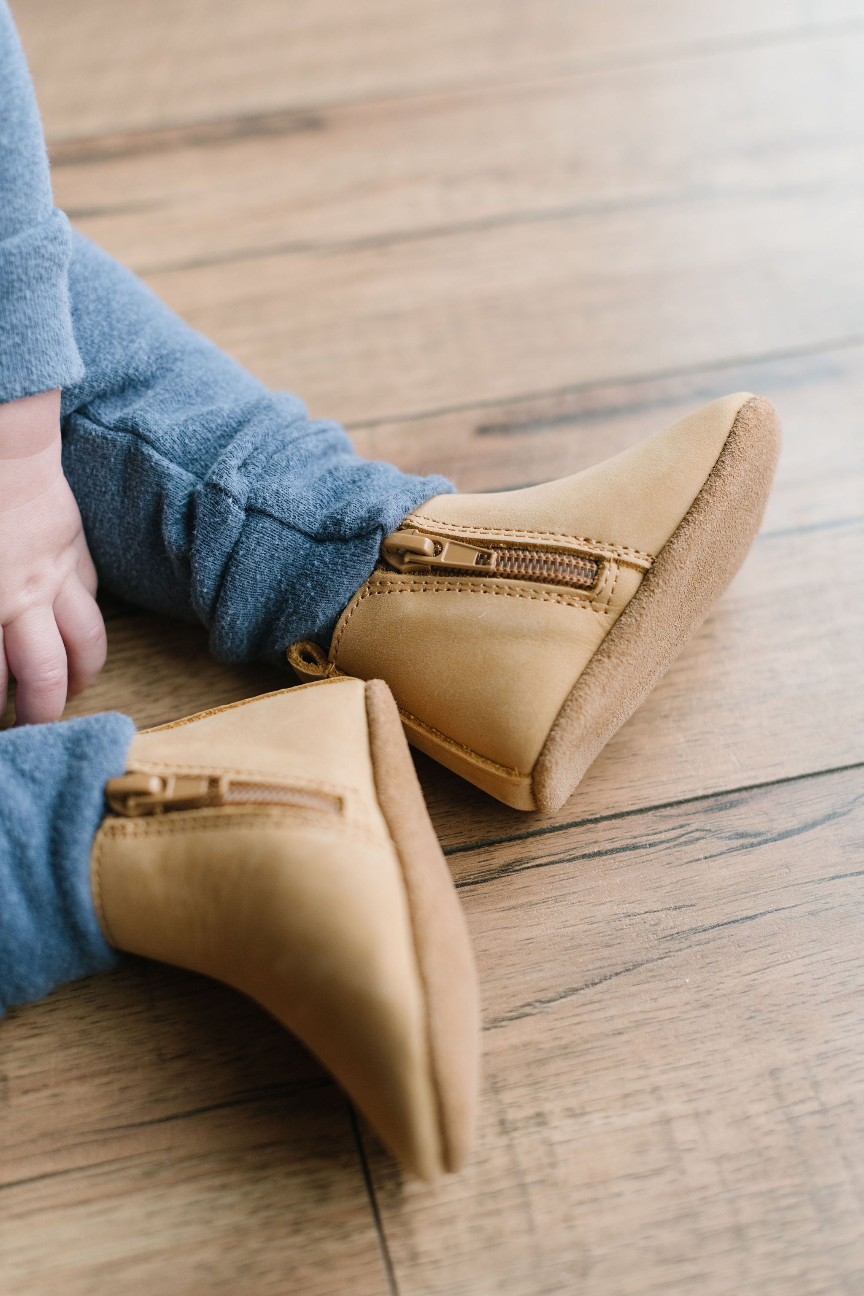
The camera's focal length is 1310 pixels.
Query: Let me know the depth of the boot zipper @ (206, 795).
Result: 30.1 cm.
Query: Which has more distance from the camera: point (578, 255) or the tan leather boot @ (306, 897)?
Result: Point (578, 255).
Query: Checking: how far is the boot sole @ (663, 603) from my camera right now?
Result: 32.9 cm.
